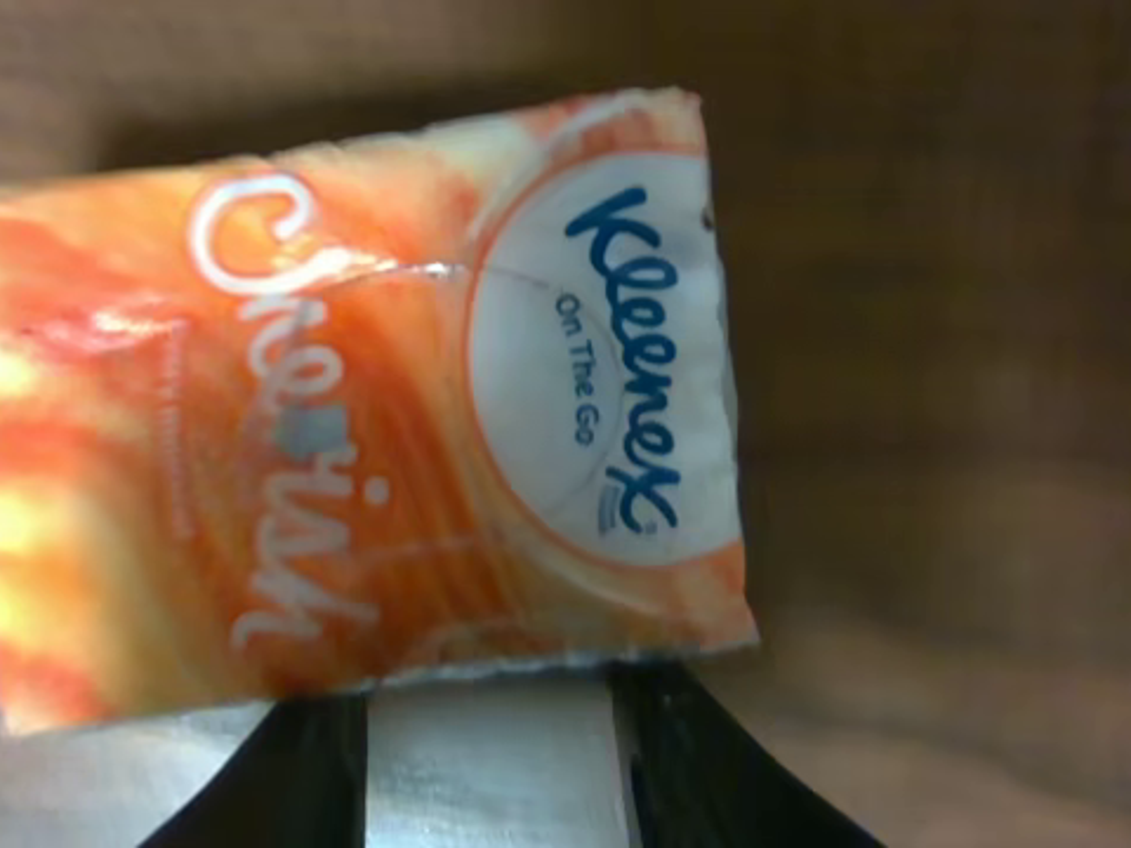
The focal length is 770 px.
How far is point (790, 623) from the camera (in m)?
0.100
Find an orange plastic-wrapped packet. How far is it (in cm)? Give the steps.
Pixel: (335, 366)
Endpoints: (304, 149), (374, 679)
Span in pixels = √((374 - 304)² + (679 - 149)²) = 535 px
Real span ≈ 5.1 cm
Distance = focal length × real span / span in pixels = 770 × 5.1 / 535 = 7.3 cm
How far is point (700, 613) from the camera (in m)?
0.072
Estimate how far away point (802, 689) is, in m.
0.101
